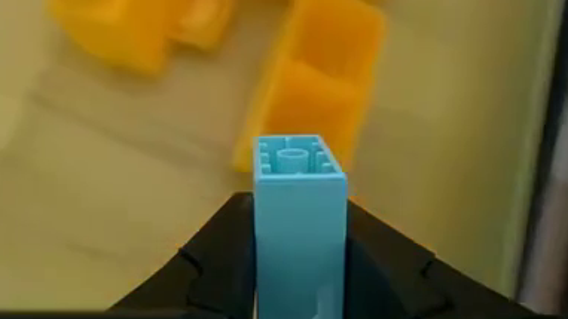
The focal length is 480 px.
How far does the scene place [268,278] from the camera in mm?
87

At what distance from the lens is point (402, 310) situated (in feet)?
0.217

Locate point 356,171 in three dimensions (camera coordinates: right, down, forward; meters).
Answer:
(0.032, 0.005, 0.225)

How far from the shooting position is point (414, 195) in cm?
23.1

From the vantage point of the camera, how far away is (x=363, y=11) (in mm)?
168

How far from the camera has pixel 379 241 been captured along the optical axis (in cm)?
8.3

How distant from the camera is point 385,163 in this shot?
0.230 m

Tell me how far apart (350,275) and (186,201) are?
0.411 feet

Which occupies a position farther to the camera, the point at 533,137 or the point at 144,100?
the point at 533,137

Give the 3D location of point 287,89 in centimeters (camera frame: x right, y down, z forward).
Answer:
(0.1, -2.3, 15.9)

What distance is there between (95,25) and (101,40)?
11mm

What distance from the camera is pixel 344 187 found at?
3.33 inches

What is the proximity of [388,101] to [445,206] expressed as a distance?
0.184ft

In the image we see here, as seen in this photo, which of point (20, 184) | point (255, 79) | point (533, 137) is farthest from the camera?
point (533, 137)

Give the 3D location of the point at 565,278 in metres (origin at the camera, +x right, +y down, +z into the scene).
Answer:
(0.137, 0.058, 0.250)

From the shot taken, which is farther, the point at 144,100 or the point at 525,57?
the point at 525,57

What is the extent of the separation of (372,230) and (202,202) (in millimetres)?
125

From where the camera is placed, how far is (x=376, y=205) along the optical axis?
22.5cm

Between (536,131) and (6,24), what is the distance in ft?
0.835

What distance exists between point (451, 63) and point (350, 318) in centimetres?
19.3

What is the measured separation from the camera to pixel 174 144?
20.3cm

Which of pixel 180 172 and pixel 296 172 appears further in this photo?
pixel 180 172

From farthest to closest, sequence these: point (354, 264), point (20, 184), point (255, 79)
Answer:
point (255, 79) > point (20, 184) > point (354, 264)
